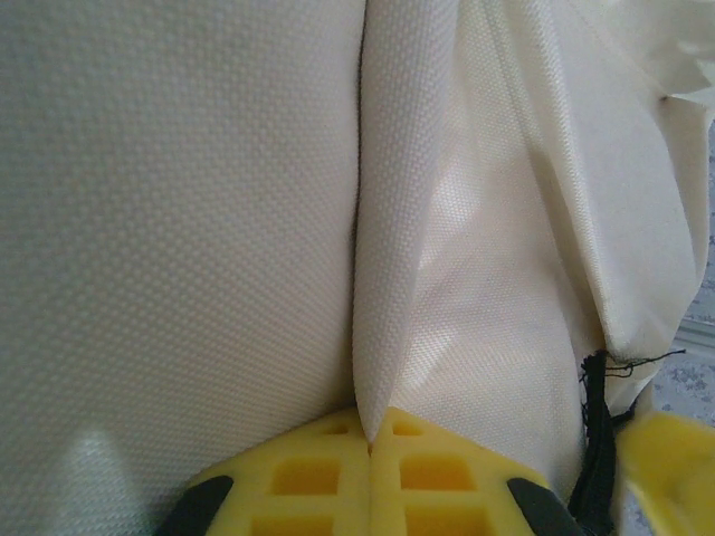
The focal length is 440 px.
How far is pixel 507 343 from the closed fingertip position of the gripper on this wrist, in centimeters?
4.5

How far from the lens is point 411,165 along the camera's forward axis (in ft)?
0.236

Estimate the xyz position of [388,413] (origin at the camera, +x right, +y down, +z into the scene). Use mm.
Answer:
(5, 29, 86)

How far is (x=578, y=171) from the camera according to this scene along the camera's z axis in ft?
0.355

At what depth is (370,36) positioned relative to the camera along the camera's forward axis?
6.8 centimetres

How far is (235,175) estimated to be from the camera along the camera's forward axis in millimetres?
57

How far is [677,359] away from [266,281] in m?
0.858

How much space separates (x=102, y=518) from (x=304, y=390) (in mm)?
34

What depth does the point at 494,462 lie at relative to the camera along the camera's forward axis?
6.7 cm

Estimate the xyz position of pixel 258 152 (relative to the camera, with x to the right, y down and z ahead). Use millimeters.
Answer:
(-14, -16, 59)

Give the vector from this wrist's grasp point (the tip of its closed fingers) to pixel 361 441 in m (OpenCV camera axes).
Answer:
(-0.002, -0.006, -0.019)

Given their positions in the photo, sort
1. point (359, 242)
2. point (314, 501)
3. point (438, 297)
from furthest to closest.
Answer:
1. point (438, 297)
2. point (359, 242)
3. point (314, 501)

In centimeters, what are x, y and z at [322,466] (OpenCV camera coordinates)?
(-0.7, 3.2, 7.0)

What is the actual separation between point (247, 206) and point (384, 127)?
0.087 feet

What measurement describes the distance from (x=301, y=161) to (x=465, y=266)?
56mm

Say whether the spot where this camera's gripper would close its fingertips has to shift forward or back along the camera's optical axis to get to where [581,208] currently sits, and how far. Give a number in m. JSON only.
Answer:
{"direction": "forward", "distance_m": 0.021}

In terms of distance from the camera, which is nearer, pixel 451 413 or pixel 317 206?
pixel 317 206

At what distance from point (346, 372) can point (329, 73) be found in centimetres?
5.5

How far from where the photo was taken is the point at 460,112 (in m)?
0.094

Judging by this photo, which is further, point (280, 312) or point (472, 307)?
point (472, 307)

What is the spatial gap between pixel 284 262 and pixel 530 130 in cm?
7.3

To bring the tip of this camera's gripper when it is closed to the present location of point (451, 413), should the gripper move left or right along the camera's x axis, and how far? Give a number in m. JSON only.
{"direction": "right", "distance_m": 0.019}

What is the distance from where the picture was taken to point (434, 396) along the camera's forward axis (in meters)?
0.099

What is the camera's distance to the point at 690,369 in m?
0.702

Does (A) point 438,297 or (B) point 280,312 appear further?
(A) point 438,297

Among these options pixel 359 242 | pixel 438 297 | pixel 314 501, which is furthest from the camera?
pixel 438 297

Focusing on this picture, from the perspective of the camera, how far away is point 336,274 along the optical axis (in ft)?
0.255
